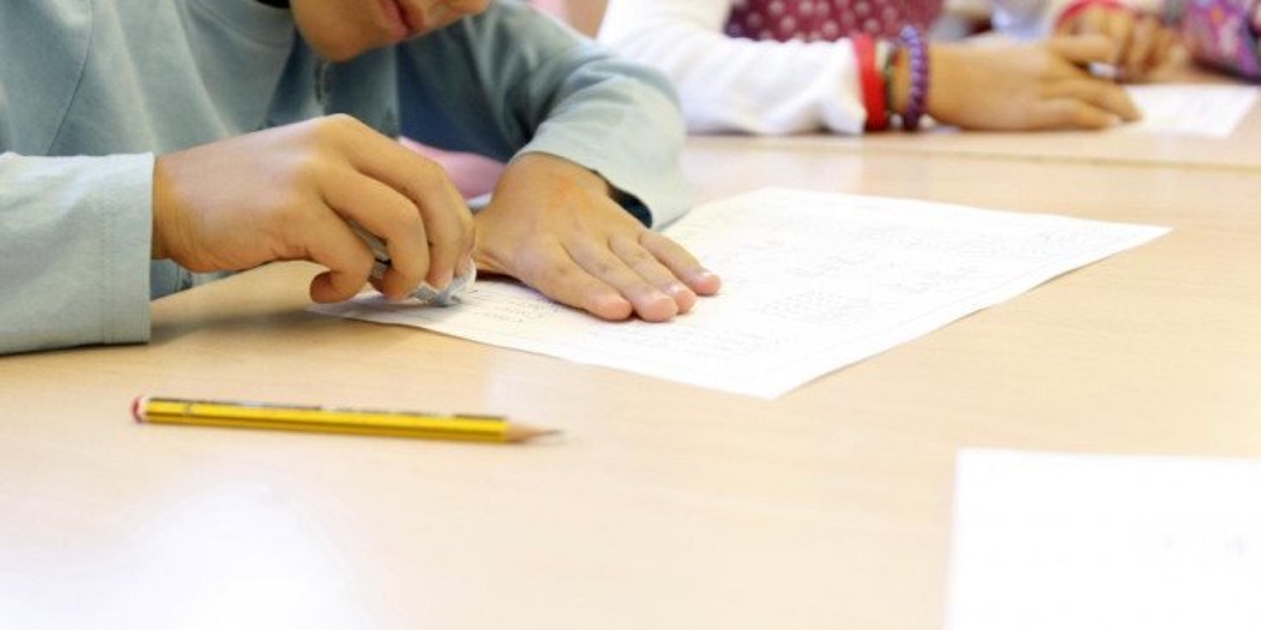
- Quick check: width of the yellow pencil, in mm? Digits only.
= 8
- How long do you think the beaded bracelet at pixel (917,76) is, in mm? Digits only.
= 64
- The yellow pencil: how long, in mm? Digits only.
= 140
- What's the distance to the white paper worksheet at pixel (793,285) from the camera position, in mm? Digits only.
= 847
